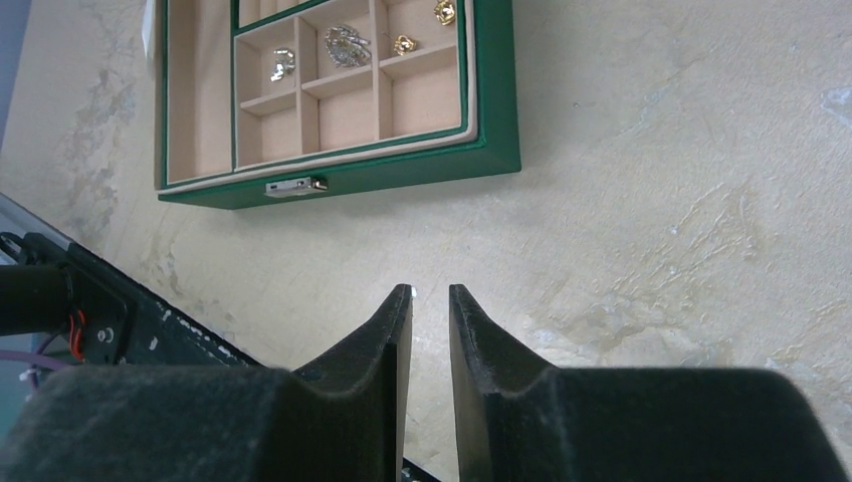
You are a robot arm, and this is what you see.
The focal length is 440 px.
**From the spot where the gripper fingertips meet, where is the gold stud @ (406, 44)? I want three numbers in centimetres, along the camera axes x right, y down, z forward.**
(-1.3, -12.0, 7.4)

